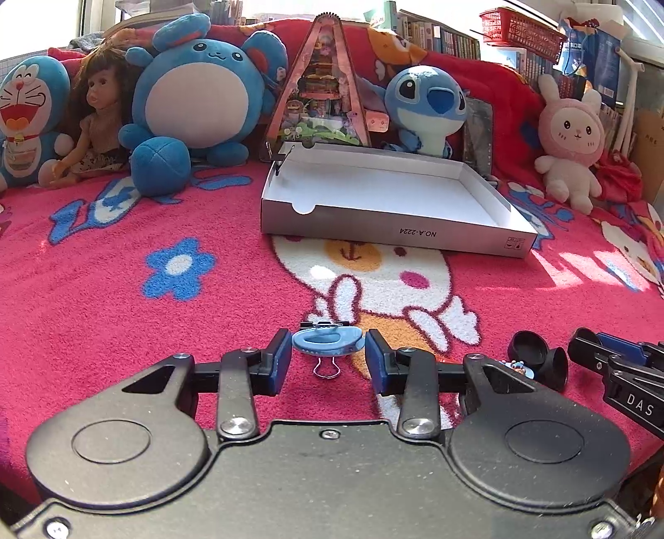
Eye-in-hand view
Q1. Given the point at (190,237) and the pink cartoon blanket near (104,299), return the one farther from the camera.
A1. point at (190,237)

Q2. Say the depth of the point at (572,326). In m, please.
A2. 0.227

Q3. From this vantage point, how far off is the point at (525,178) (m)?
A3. 0.546

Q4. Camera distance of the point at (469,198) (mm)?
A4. 423

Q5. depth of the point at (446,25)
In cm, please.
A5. 48.4

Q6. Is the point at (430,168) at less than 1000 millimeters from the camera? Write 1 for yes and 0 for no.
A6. 1

